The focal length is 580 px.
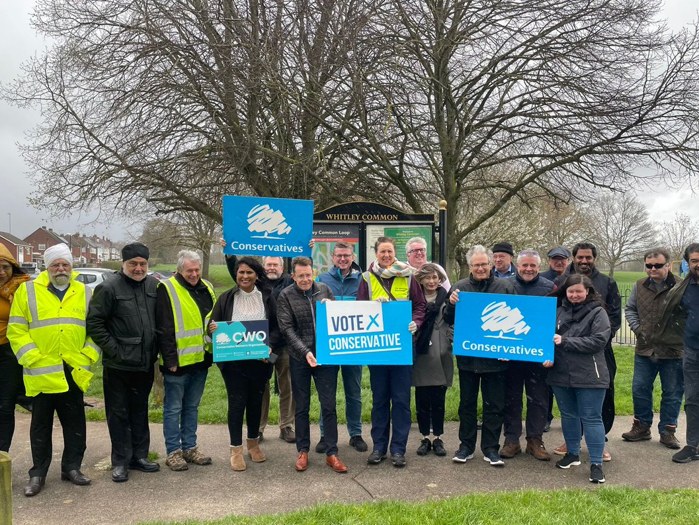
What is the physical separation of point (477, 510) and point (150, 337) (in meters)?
3.16

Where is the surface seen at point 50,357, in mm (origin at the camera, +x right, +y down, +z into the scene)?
(-2489, 788, 4832)

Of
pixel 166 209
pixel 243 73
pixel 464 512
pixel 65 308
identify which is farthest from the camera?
pixel 166 209

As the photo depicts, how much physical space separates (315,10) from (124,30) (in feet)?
13.3

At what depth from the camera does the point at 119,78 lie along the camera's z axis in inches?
482

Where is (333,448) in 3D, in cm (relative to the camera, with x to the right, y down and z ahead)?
(-15, 173, 537)

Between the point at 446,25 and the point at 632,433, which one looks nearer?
the point at 632,433

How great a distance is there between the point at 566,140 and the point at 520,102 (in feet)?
4.60

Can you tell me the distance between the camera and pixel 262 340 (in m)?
5.45

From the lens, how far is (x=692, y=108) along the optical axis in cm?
1105

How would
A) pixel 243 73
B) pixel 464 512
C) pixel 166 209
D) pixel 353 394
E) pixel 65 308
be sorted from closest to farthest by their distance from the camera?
pixel 464 512 < pixel 65 308 < pixel 353 394 < pixel 243 73 < pixel 166 209

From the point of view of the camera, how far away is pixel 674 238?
49.9m

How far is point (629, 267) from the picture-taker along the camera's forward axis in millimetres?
75785

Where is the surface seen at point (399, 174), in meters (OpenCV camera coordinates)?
(1.11, -1.96, 12.88)

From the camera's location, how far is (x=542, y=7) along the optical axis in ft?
38.5

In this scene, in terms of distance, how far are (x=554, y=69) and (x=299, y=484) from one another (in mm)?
10608

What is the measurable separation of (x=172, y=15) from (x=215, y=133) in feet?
8.16

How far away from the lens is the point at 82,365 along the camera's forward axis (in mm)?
4994

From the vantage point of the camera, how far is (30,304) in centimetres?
484

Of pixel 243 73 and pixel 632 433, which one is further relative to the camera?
pixel 243 73

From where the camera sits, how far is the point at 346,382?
5.91 meters

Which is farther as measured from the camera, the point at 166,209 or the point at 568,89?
the point at 166,209

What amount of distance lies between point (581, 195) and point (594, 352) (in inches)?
396
